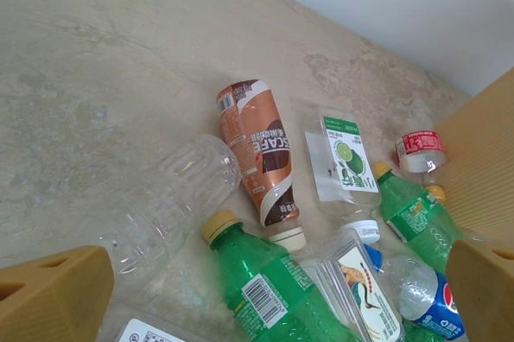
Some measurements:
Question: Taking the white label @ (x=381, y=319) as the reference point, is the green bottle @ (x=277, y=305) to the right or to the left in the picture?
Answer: left

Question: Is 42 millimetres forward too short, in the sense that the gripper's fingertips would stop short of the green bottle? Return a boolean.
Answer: true

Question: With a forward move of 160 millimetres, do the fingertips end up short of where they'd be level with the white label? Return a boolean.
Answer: false

